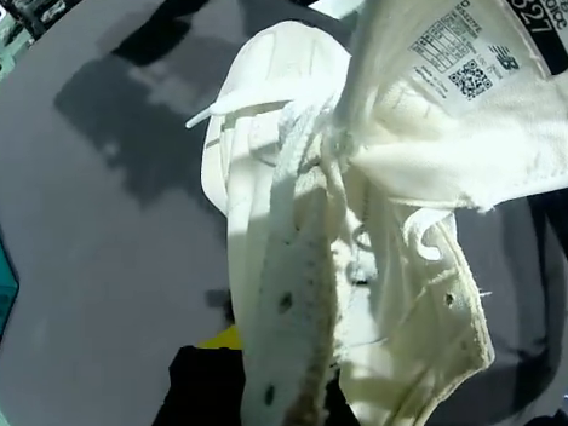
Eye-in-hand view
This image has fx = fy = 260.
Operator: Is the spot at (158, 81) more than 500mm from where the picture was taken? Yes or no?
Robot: no
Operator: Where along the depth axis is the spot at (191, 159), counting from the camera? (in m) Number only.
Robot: 0.249
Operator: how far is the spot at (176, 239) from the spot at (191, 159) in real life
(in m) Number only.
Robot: 0.084
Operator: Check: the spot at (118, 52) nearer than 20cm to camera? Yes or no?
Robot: no
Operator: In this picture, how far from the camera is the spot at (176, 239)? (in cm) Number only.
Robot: 23.0
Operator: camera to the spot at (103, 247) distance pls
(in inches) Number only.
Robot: 8.8
